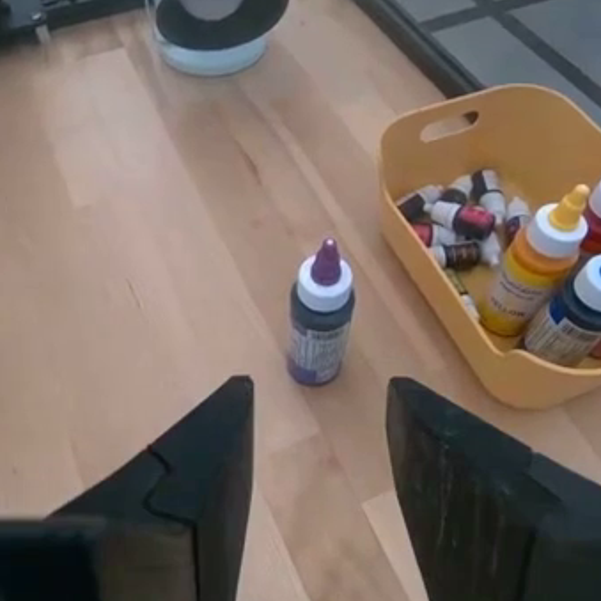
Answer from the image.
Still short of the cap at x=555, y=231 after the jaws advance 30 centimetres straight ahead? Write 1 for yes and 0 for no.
0
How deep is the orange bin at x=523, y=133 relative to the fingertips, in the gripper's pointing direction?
34.3 centimetres
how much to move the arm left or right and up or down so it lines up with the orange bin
right by 17.7 centimetres, up by 3.2 centimetres
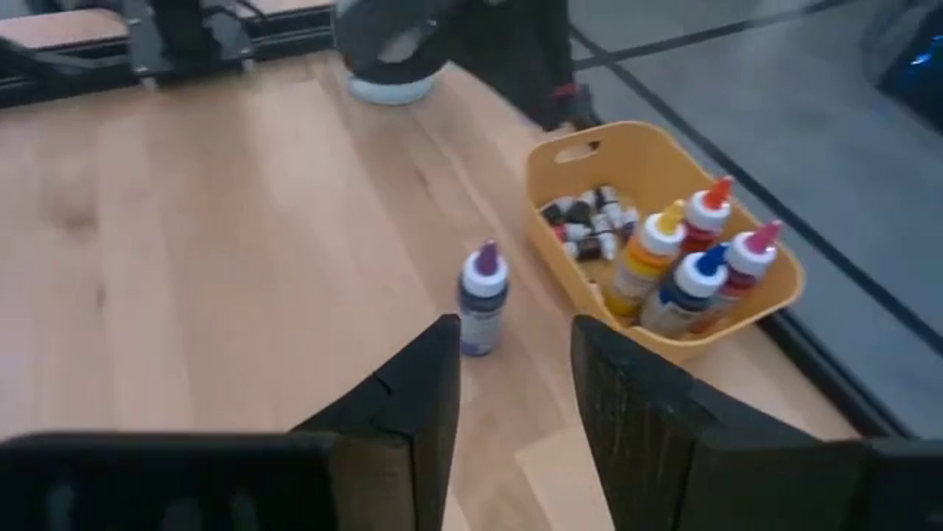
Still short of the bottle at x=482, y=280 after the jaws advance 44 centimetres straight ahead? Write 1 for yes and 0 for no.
0
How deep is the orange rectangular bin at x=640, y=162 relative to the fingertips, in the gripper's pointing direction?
36.1 centimetres
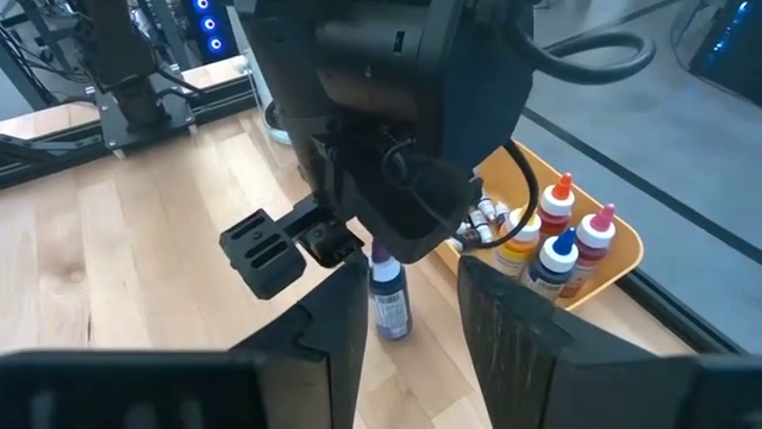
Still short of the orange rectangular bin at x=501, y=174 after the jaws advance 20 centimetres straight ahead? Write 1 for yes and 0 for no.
1
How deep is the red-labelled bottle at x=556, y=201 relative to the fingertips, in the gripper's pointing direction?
23.7 centimetres
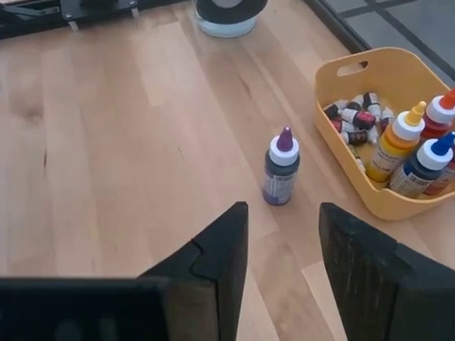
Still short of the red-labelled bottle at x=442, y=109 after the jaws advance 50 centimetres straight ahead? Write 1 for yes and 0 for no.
0
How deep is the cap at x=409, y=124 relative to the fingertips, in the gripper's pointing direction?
20.7 centimetres
